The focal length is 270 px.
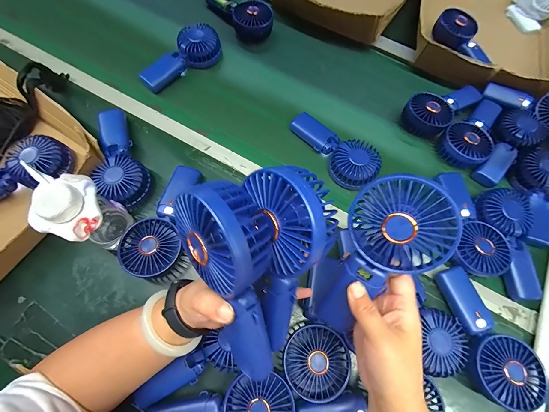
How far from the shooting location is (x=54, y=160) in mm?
417

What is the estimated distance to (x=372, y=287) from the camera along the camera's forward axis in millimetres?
263

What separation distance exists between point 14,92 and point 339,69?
2.105ft

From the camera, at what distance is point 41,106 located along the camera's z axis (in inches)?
18.98

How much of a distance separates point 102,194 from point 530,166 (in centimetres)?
72.3

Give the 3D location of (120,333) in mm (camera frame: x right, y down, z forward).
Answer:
(-165, 137, 287)

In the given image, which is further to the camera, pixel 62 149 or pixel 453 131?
pixel 453 131

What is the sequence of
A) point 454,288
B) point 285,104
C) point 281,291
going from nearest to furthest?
point 281,291
point 454,288
point 285,104

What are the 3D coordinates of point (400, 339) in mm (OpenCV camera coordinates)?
(109, 116, 232)

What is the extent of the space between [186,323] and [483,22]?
35.13 inches

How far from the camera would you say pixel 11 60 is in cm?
55.1

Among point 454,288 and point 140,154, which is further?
point 140,154

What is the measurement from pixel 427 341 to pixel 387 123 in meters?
0.400

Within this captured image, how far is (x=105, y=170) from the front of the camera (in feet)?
1.360

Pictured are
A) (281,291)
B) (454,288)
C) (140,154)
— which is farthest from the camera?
(140,154)

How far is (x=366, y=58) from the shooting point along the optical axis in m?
0.593

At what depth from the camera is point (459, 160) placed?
19.34 inches

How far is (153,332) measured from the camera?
286mm

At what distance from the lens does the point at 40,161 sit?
40.8 cm

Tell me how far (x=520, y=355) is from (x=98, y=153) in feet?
2.235

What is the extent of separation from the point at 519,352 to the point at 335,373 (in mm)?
248

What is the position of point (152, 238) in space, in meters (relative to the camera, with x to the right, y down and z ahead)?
(-0.178, 0.048, 0.390)

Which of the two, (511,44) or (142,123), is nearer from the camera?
(142,123)
